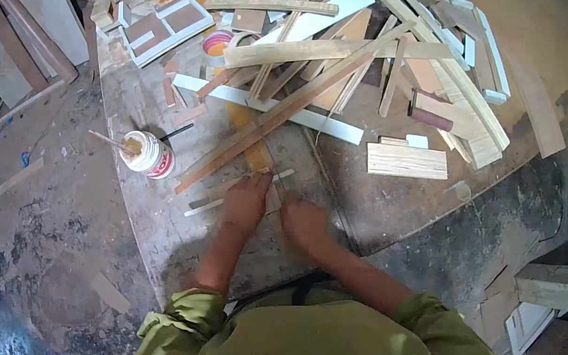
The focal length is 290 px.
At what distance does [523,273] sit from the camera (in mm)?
1518

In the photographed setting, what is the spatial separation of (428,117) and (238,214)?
0.44 metres

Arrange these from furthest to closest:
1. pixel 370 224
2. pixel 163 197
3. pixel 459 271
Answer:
pixel 459 271 > pixel 163 197 > pixel 370 224

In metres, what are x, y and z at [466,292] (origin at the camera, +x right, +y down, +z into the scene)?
(1.131, 0.688, 1.395)

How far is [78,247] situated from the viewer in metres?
1.41

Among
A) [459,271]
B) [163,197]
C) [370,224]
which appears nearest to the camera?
[370,224]

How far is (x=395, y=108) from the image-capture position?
0.58 meters

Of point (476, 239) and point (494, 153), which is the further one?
point (476, 239)

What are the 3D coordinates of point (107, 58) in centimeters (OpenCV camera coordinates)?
(-50.3, -34.8, 66.2)

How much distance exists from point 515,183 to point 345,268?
194.3 centimetres

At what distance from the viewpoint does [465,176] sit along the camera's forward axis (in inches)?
22.33

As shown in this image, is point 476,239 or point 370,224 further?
point 476,239

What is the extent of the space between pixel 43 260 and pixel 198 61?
1910 millimetres

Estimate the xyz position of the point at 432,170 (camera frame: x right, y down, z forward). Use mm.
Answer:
(319, -17, 558)

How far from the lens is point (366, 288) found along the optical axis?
1.353ft

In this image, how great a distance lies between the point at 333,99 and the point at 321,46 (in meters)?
0.12

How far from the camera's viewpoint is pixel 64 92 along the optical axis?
159.0 centimetres

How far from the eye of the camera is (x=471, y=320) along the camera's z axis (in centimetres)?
137.5

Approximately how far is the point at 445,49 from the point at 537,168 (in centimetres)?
177.3

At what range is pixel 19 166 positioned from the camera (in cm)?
152.6

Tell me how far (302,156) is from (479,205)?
1.53 m

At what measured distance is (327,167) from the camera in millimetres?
564

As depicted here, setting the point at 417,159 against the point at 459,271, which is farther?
the point at 459,271
